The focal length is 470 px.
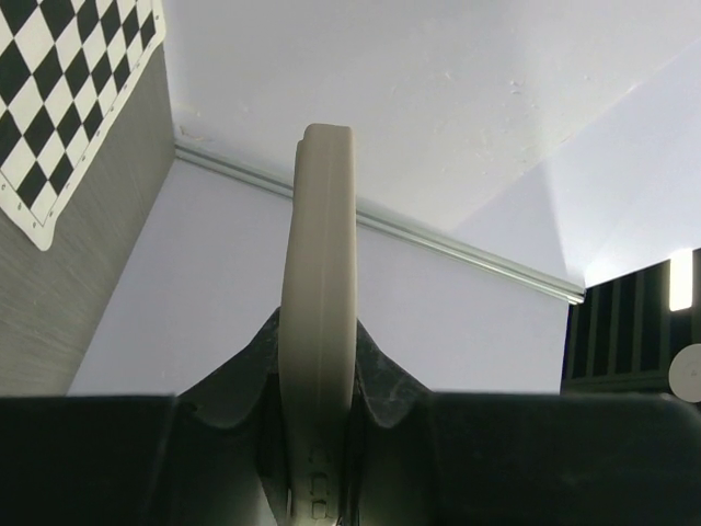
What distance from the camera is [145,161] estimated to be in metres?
0.737

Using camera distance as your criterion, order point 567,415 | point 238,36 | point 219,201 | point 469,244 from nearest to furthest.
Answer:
point 567,415, point 238,36, point 219,201, point 469,244

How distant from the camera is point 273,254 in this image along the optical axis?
938 millimetres

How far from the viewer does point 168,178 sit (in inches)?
36.12

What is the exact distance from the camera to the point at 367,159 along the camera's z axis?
2.745ft

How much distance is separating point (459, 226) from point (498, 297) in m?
0.199

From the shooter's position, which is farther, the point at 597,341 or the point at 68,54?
the point at 597,341

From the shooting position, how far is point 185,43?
667mm

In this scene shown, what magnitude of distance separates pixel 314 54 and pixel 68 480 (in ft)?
2.219

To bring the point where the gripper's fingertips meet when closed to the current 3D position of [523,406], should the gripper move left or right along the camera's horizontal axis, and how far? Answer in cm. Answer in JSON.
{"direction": "right", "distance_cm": 2.5}

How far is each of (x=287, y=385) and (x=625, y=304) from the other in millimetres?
2871

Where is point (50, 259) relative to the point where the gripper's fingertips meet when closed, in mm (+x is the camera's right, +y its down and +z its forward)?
(-330, -23, 368)

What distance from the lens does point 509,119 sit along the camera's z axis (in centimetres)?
67.7

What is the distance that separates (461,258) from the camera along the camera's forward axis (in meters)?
1.044

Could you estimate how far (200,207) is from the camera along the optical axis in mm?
922

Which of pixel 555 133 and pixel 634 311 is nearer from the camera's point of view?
pixel 555 133

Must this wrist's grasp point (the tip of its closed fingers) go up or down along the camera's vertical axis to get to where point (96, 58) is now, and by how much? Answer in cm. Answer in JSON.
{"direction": "up", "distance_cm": 22.9}

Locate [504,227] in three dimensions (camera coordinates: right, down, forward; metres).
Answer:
(0.300, -0.070, 0.947)

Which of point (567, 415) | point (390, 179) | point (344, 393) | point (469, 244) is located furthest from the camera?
point (469, 244)

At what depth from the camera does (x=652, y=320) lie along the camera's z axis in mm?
2356

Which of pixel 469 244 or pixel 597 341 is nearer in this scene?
pixel 469 244

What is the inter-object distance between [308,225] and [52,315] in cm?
60.8

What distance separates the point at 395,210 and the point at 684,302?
75.03 inches

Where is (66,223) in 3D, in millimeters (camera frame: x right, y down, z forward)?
(-331, -47, 528)

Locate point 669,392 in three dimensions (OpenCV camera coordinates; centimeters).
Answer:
(135.2, 55.1, 207.3)

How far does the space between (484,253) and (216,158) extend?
0.606m

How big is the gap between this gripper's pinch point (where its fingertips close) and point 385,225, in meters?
0.871
